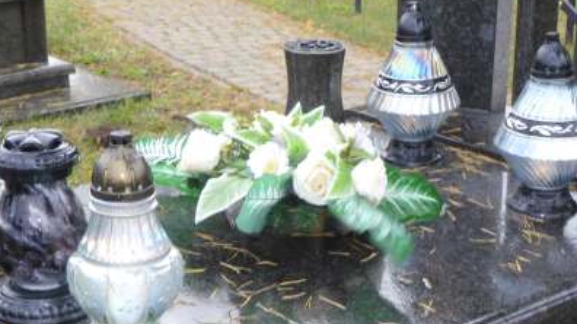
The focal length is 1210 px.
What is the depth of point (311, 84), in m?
2.580
